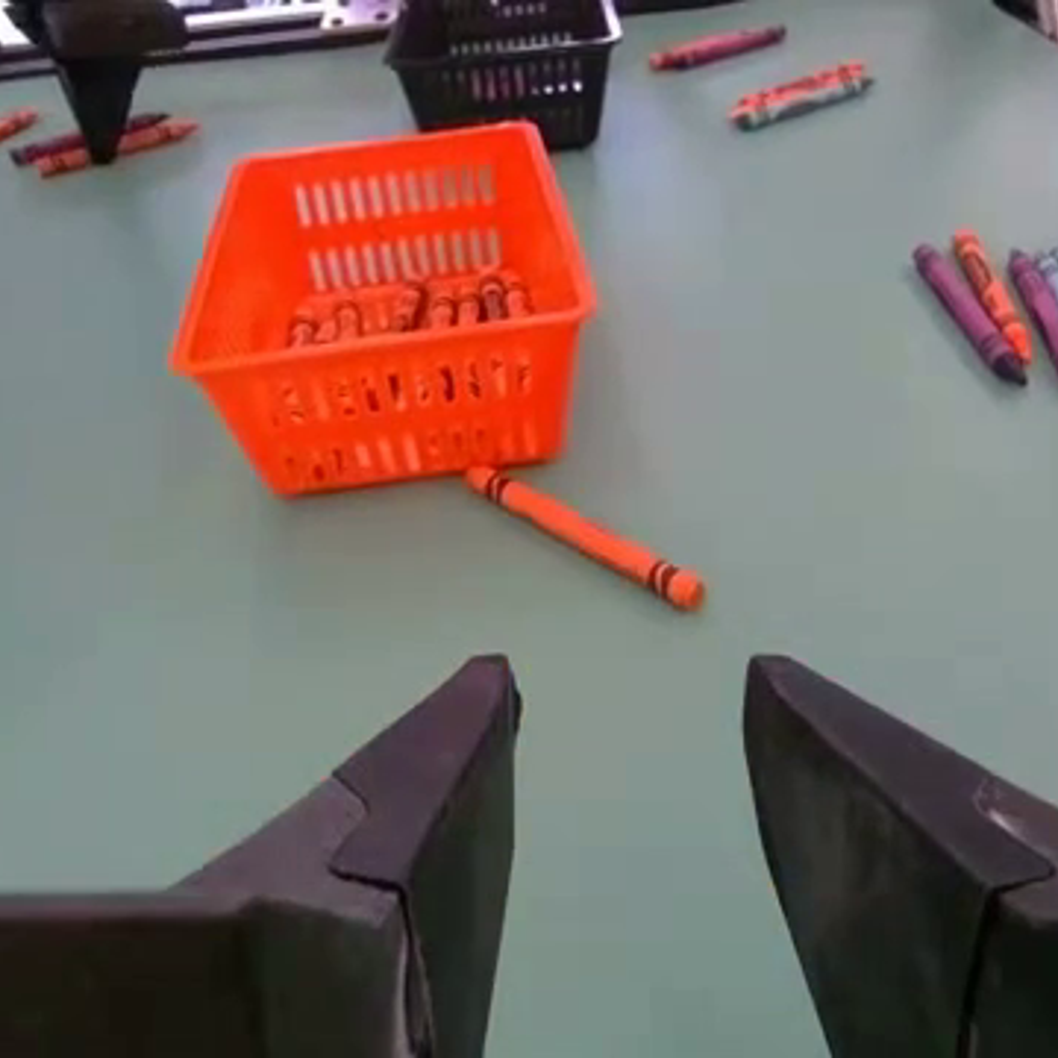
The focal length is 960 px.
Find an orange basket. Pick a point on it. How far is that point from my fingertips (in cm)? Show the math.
Where the fingertips would meet: pixel (628, 704), depth ≈ 11.0 cm
Orange basket: pixel (351, 218), depth ≈ 39.5 cm
Ahead = object depth − fingertip depth = 39.5 − 11.0 = 28.5 cm
Right of the fingertips ≈ -8.9 cm
Down from the fingertips ≈ -15.2 cm
Straight-line distance = √(ahead² + right² + down²) = √(28.5² + (-8.9)² + (-15.2)²) = 33.5 cm
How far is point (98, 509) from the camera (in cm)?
36.9
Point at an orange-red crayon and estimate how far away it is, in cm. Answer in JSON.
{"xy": [671, 583], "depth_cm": 29.5}
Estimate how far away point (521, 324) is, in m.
0.278
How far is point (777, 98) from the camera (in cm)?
57.2
